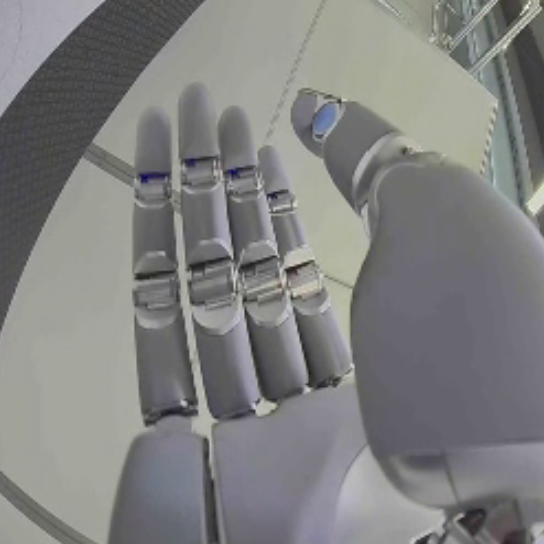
[request] Can you measure the point at [318, 75] to the point at [300, 166]?
Options: 17 centimetres | 34 centimetres
[reply] 34 centimetres
[request] I'd like the distance from the camera to the point at [318, 75].
Options: 119 centimetres | 247 centimetres
[reply] 119 centimetres
[request] please estimate depth for the point at [448, 100]
Options: 58 centimetres | 111 centimetres | 210 centimetres | 31 centimetres
[reply] 111 centimetres
[request] How far from the camera would you say the point at [426, 75] is?
Options: 25 centimetres | 227 centimetres | 109 centimetres | 52 centimetres
[reply] 109 centimetres
